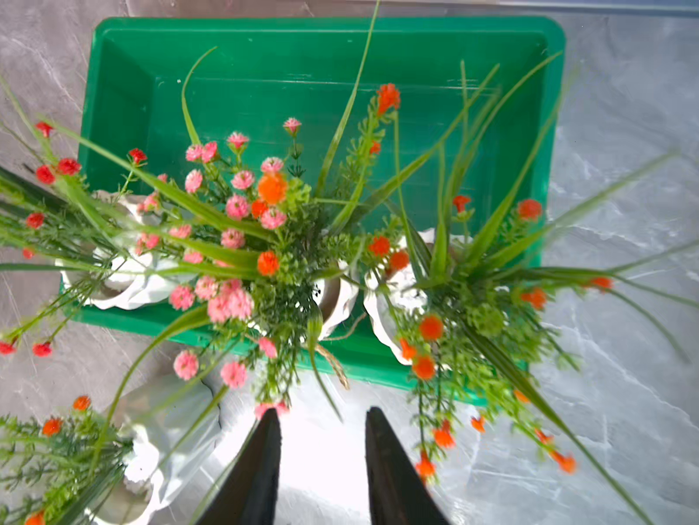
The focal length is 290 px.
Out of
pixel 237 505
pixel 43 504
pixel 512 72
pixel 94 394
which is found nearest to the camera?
pixel 237 505

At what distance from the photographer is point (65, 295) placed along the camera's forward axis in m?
0.206

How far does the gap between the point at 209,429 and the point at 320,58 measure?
0.334 meters

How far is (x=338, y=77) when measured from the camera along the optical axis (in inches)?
11.11

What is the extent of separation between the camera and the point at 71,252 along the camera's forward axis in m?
0.202

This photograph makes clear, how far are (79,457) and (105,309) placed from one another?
10.6cm

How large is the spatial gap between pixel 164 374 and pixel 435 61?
1.246 feet

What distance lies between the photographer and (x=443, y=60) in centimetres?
25.0

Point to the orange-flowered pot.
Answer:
(394, 295)

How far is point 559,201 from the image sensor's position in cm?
26.4

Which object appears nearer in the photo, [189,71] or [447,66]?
[447,66]

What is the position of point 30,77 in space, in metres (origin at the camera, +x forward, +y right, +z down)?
(0.317, -0.385, -0.208)

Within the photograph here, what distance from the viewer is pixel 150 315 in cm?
23.8

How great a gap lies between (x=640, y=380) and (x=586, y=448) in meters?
0.066

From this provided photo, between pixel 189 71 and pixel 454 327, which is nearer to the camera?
pixel 454 327

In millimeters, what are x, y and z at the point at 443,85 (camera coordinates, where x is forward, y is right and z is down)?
(274, 84, -151)

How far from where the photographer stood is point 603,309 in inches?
10.25

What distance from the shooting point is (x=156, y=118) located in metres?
0.300
